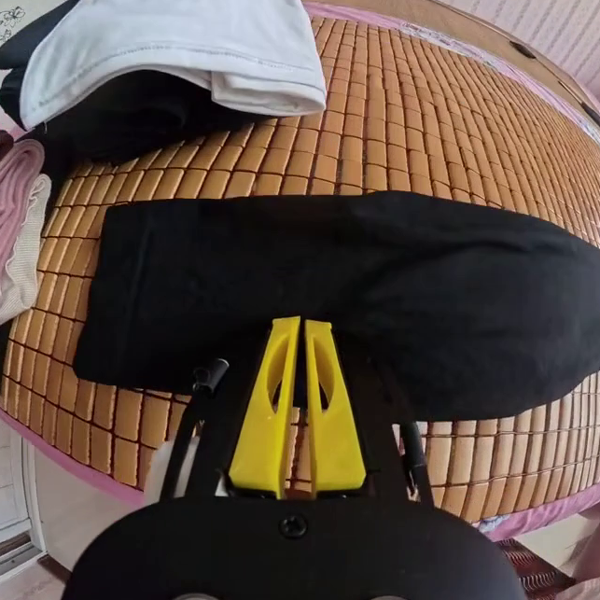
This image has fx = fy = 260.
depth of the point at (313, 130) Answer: About 270 mm.
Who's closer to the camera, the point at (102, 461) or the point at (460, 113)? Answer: That's the point at (102, 461).
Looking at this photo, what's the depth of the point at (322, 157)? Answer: Depth: 254 mm.
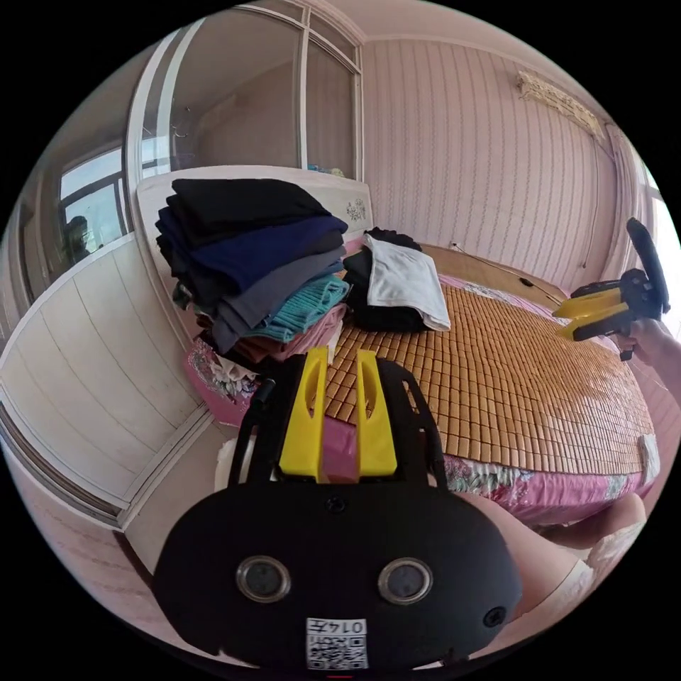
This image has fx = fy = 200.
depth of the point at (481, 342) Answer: About 582 mm.
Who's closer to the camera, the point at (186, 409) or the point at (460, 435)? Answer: That's the point at (460, 435).
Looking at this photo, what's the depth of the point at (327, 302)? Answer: Depth: 422 mm.
